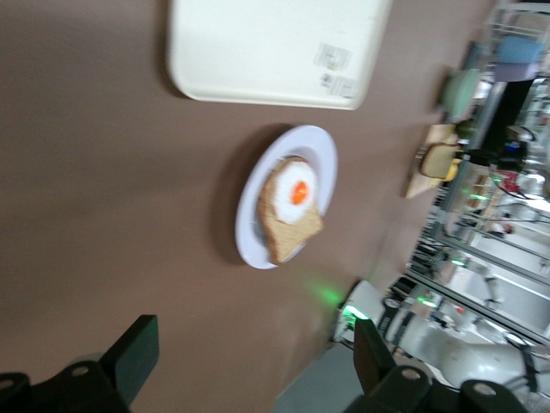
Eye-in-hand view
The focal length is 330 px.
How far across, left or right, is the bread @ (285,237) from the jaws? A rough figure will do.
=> The off-center distance of the bread @ (285,237) from the gripper centerline is 22 mm to the right.
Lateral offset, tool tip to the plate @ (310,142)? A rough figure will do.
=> The lateral shift required before the jaws line up with the plate @ (310,142) is 56 mm to the right.
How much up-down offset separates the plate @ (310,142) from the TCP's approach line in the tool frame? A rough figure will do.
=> In the wrist view, the vertical jog that puts the tool tip in line with the plate @ (310,142) is 130 mm up.
